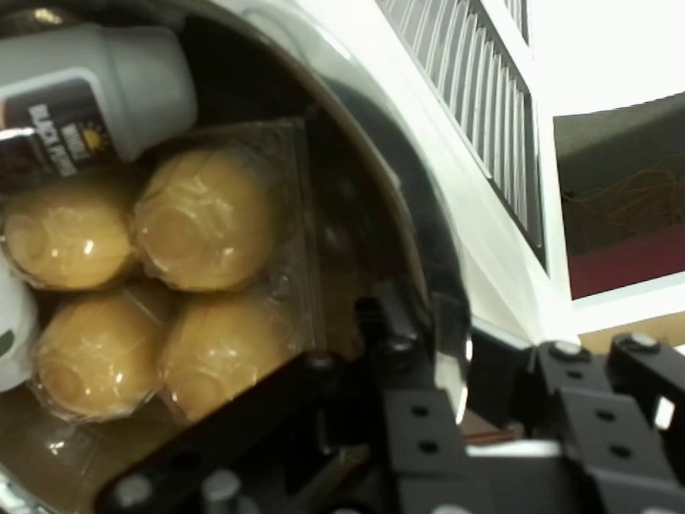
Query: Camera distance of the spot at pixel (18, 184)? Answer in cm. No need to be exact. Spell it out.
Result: Sixteen centimetres.
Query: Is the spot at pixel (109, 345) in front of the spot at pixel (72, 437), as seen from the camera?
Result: Yes.
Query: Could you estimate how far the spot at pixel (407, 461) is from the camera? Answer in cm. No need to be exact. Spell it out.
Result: Nine centimetres.
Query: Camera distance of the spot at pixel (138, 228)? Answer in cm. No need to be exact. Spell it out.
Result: Seventeen centimetres.
